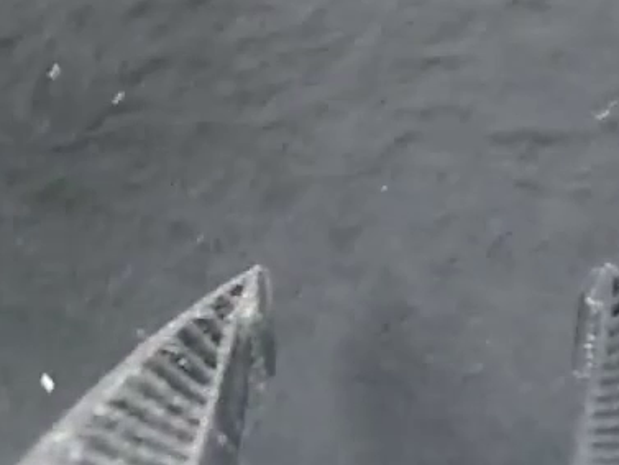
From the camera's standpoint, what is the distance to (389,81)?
0.160 metres

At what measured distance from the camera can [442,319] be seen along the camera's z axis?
0.504ft

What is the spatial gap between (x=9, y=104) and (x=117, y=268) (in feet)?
0.139

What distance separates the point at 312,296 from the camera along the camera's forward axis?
0.155m

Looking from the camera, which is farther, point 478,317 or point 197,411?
point 478,317

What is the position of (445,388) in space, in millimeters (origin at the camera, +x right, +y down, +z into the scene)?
(28, 32, 152)

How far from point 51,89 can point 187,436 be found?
3.77 inches

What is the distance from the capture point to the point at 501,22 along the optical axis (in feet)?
0.529

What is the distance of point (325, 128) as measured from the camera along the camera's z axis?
159 millimetres

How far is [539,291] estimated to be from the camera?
0.505ft

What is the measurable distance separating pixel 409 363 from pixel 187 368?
6.1 cm

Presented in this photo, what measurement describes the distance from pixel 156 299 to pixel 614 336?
8.9 cm

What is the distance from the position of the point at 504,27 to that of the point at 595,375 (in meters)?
0.088

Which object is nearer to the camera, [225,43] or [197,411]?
[197,411]

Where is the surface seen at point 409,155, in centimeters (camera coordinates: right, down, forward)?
(2.1, -1.7, 15.8)

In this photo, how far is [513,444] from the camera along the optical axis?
0.493 feet

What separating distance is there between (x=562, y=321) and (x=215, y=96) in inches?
3.42

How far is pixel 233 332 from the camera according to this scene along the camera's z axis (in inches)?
4.41

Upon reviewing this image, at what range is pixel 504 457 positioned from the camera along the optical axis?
0.150 m

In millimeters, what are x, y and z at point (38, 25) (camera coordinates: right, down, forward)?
(-58, -45, 163)
